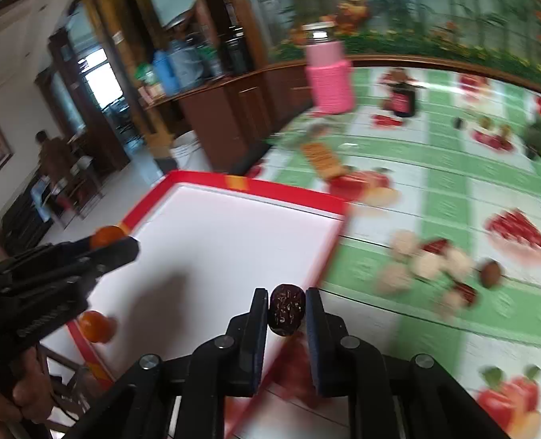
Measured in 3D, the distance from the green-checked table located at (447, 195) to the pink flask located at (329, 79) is 0.290 m.
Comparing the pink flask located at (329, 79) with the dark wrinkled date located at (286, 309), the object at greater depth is the pink flask.
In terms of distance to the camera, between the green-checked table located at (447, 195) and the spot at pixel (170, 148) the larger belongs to the spot at pixel (170, 148).
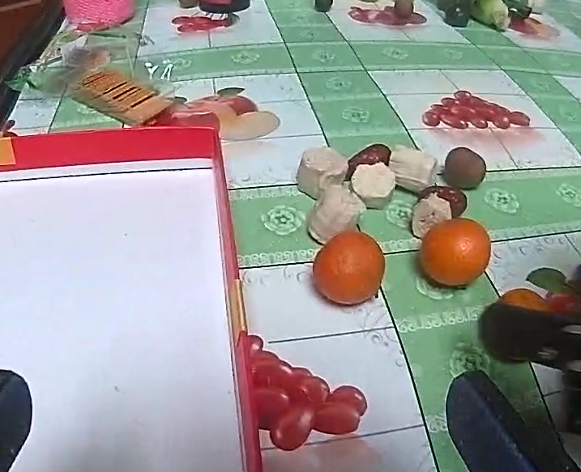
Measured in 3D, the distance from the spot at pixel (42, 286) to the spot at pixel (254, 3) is 0.423 m.
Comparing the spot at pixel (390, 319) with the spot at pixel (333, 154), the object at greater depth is the spot at pixel (333, 154).
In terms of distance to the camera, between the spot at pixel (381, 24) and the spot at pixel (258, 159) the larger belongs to the spot at pixel (381, 24).
